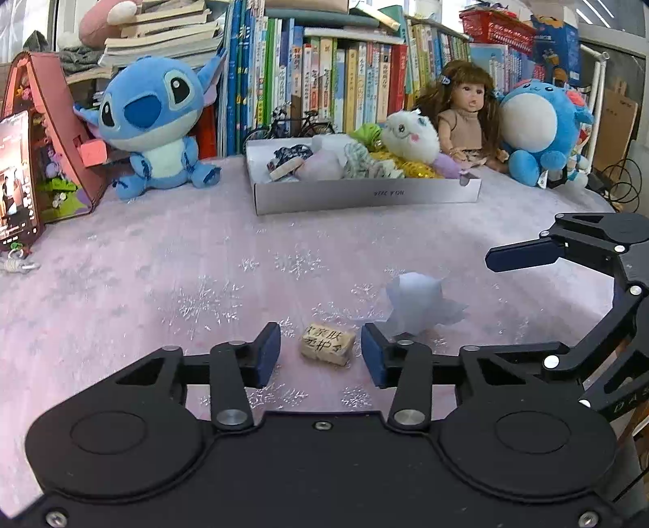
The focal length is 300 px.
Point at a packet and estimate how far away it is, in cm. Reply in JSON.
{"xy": [327, 345], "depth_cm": 16.4}
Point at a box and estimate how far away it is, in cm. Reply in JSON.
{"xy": [365, 194], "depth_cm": 32.9}
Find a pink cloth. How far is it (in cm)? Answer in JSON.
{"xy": [162, 259], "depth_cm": 23.6}
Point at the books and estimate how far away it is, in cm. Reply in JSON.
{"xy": [325, 76], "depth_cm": 50.0}
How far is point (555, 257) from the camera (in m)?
0.17
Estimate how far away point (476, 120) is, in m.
0.51
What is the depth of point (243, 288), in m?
0.22
